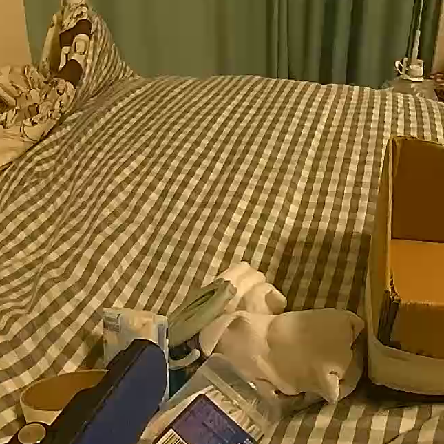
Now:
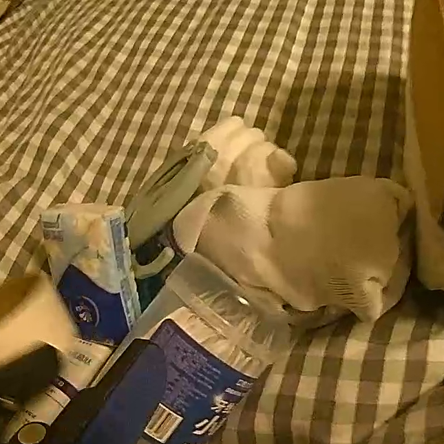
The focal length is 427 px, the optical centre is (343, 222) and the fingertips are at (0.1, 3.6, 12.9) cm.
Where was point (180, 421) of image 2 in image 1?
out of view
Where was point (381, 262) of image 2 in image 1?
[339, 362]
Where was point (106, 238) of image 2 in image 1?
[154, 336]
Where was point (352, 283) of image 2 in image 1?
[319, 375]
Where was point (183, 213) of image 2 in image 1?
[207, 327]
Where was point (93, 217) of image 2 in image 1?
[146, 320]
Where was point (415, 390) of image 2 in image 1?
out of view
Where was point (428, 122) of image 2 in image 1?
[374, 277]
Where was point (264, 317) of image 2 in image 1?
[263, 398]
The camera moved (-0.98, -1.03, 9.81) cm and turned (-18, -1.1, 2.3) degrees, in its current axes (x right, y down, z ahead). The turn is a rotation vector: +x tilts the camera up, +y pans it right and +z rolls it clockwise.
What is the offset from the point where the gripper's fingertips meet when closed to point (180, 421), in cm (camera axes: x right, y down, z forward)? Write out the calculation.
Match in image 1: out of view, so can't triangulate
Depth by eye: about 15.7 cm
Right of the camera: about -6.9 cm
Down from the camera: about 8.4 cm
Offset = (right, down, depth) - fingertips = (-6.9, 8.4, 15.7) - (0.1, 3.6, 12.9) = (-7.0, 4.8, 2.8) cm
Between the fingers? no
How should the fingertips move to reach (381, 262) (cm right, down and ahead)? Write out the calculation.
Match in image 1: (339, 362)
Lens distortion: too large to triangulate
Depth by eye: about 16.6 cm
Right of the camera = (x - centre x) * depth / focal length = (381 - 343) * 16.6 / 427 = 1.5 cm
Down from the camera = (y - centre y) * depth / focal length = (262 - 222) * 16.6 / 427 = 1.6 cm
Offset = (right, down, depth) - fingertips = (1.5, 1.6, 16.6) - (0.1, 3.6, 12.9) = (1.4, -2.0, 3.7) cm
Between the fingers? no
